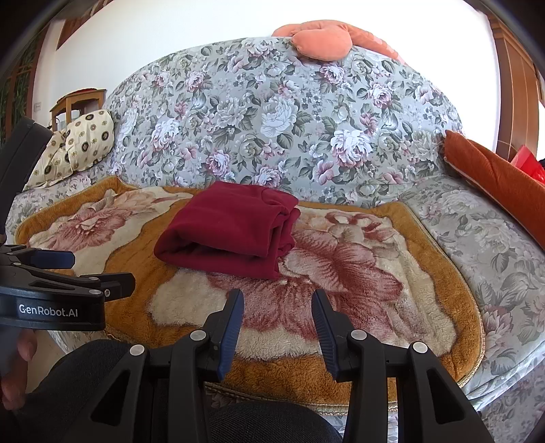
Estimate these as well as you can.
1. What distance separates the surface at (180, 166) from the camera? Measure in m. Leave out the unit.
0.576
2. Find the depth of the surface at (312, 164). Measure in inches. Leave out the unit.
20.7
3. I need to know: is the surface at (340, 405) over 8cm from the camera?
yes
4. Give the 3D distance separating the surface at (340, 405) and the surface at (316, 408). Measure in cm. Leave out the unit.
2.3
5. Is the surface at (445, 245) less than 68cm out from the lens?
yes
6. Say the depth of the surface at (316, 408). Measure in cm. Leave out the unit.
14.7
